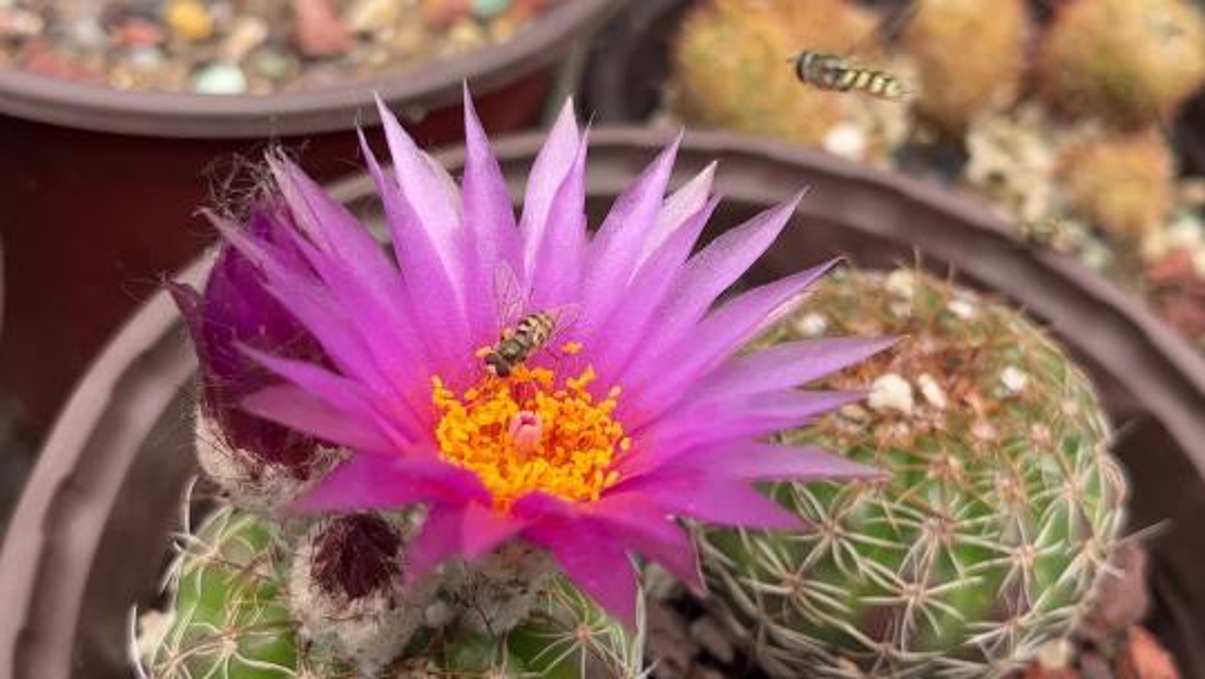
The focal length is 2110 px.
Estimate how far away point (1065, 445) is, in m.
0.222
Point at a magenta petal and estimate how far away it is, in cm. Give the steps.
Pixel: (485, 228)
Edge pixels: (467, 88), (487, 342)
Apparent size = sqrt((487 - 467)^2 + (342 - 88)^2) = 255 px
True size ≈ 2.2 cm
Depth = focal length * true size / apparent size = 2110 * 2.2 / 255 = 18.2 cm
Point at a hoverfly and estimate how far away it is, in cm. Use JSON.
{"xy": [521, 327], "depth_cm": 17.3}
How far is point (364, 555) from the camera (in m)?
0.173
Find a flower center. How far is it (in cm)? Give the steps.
Pixel: (532, 434)
Edge pixels: (440, 421), (628, 447)
Apparent size = sqrt((628 - 440)^2 + (447 - 421)^2) = 190 px
True size ≈ 1.6 cm
Depth = focal length * true size / apparent size = 2110 * 1.6 / 190 = 17.8 cm
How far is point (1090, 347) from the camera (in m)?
0.266
